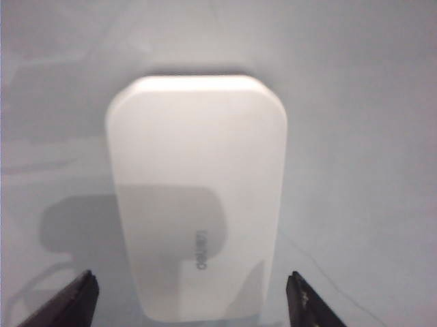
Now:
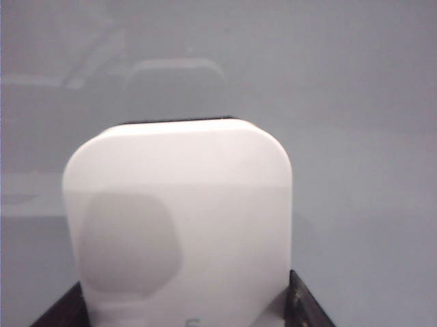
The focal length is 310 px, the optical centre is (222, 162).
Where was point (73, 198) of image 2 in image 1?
moved
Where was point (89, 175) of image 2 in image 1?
moved
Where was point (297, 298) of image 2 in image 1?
on the gripper
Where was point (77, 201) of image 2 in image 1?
moved
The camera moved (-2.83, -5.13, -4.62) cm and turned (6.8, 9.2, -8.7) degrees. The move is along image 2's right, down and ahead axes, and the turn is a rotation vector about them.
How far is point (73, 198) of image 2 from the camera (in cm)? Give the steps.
Match in image 1: it moved, so can't triangulate
Depth by eye ≈ 7.4 cm
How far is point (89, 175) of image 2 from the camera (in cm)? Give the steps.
Match in image 1: it moved, so can't triangulate
Depth by eye ≈ 7.4 cm
